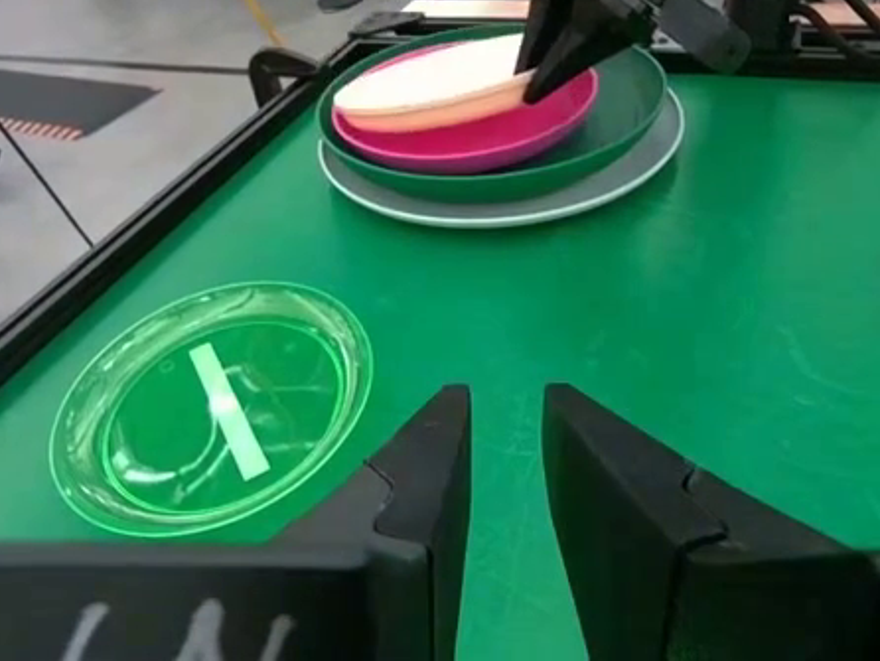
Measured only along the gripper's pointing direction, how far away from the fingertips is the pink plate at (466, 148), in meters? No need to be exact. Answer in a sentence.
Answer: Moving straight along its axis, the tool tip reaches the level of the pink plate at (466, 148) after 0.32 m.
